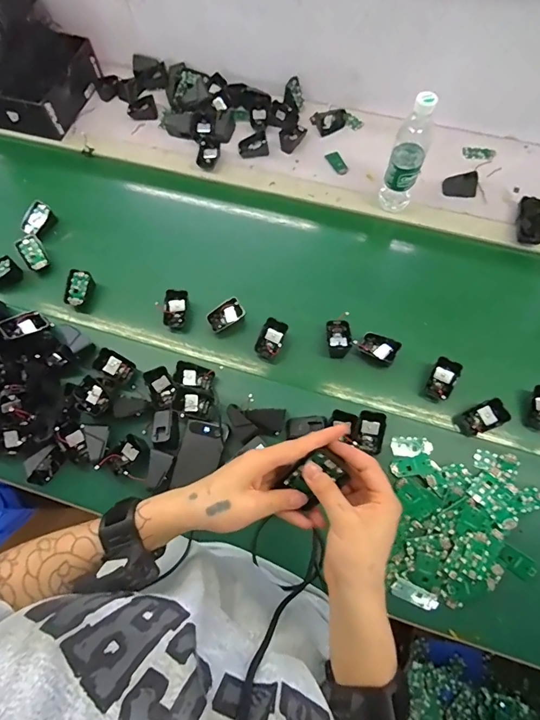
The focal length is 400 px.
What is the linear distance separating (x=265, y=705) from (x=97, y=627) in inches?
4.39

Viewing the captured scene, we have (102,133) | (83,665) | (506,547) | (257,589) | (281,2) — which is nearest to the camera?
(83,665)

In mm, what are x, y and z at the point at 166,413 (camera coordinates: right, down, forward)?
(-175, 92, 687)

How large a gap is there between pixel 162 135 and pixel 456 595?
1.071 meters

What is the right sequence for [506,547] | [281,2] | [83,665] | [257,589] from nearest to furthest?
[83,665]
[257,589]
[506,547]
[281,2]

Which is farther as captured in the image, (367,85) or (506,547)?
(367,85)

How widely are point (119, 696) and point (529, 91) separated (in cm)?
120.9

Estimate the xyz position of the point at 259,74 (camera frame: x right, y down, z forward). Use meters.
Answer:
(-0.026, -0.692, 0.980)

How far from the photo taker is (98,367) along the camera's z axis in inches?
28.20

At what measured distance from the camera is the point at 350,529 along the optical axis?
1.123 ft

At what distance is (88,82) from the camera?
0.986 metres

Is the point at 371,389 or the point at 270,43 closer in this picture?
the point at 371,389

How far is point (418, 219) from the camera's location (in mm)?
843

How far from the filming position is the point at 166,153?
3.048 ft

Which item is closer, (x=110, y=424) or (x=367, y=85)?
(x=110, y=424)

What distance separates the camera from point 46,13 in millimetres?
954

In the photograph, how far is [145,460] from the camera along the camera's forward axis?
2.176 ft

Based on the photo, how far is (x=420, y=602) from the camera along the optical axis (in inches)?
23.84

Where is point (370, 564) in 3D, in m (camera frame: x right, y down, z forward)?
(0.082, 0.168, 0.333)

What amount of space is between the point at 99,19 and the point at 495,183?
38.44 inches

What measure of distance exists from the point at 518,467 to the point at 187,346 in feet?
1.979

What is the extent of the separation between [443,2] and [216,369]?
0.890 metres

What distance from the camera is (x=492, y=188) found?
2.833ft
